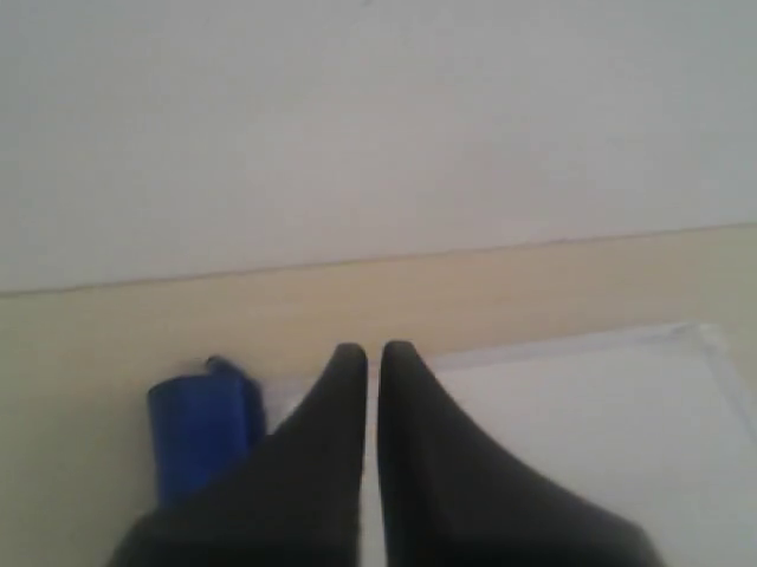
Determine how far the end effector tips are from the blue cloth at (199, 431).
~32.7 cm.
